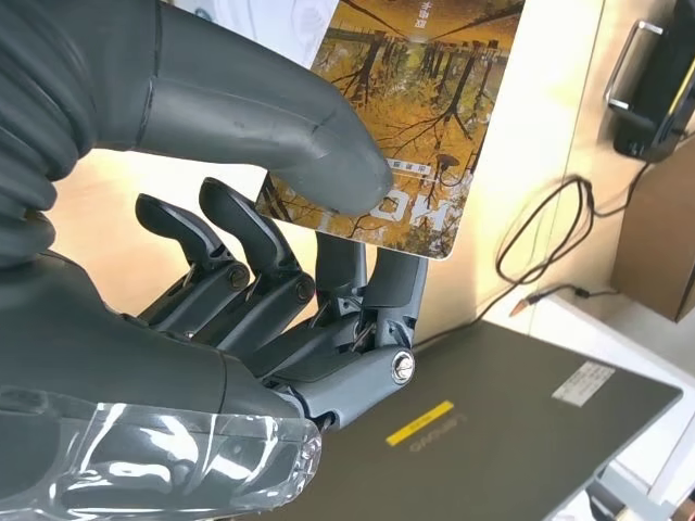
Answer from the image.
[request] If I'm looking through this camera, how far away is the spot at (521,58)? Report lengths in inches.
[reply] 16.5 in
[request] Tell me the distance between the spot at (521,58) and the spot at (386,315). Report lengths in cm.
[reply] 37.4 cm
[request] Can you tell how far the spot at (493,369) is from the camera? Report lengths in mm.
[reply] 466 mm
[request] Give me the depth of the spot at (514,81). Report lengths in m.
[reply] 0.428 m
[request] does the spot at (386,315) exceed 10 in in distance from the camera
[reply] no
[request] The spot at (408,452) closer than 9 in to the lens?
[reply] no
